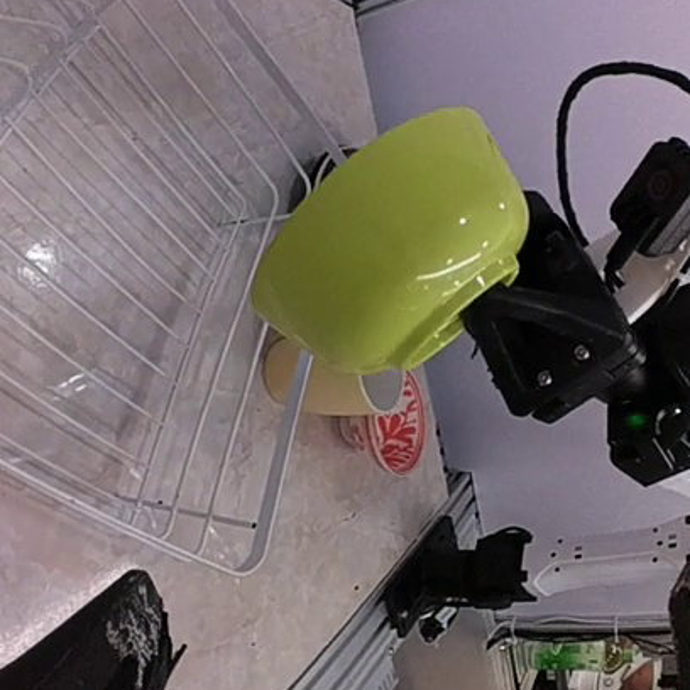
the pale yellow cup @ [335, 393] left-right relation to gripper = left
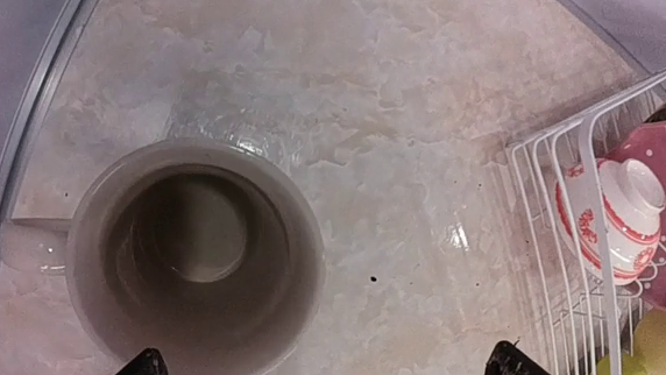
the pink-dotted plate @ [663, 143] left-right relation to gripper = right
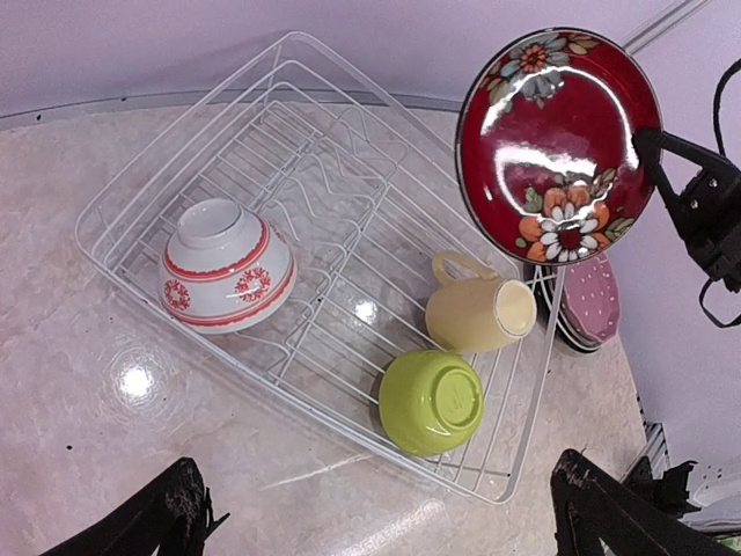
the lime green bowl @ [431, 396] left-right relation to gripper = right
